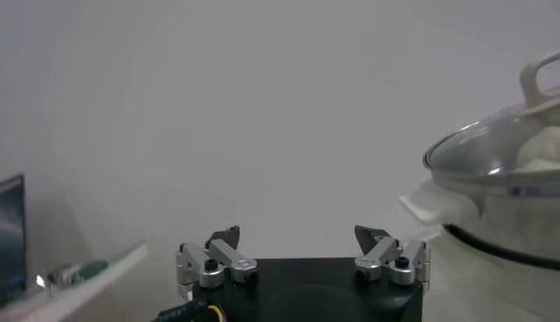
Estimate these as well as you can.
Q: Which has more distance from the camera: point [531, 270] or point [158, 287]?
A: point [158, 287]
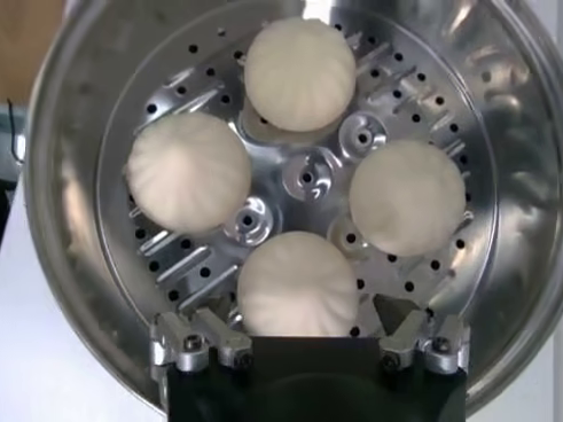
Q: Which has more distance from the camera: point [148, 154] or point [274, 380]?
A: point [148, 154]
